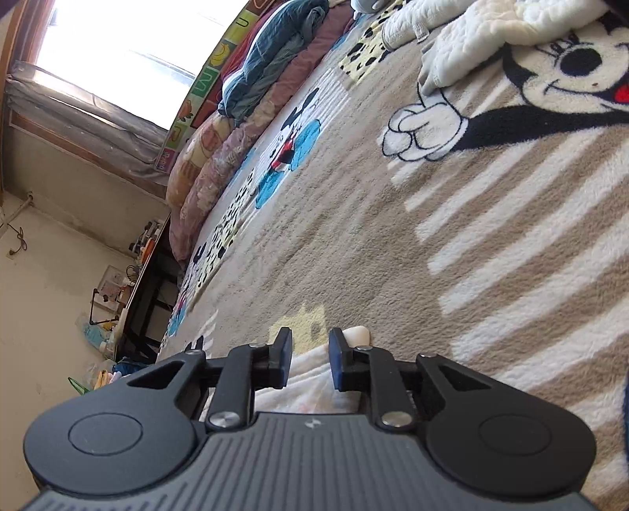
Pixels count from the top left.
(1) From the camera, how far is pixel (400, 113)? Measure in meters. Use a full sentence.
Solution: The distance from the camera to pixel (400, 113) is 0.209 meters.
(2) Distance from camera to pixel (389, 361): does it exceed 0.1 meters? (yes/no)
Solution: no
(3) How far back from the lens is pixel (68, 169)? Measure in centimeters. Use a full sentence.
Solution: The camera sees pixel (68, 169) at a depth of 149.2 centimeters.
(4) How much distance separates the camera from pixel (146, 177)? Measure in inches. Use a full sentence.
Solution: Measured from the camera, pixel (146, 177) is 60.1 inches away.
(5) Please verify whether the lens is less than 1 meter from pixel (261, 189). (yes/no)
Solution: yes
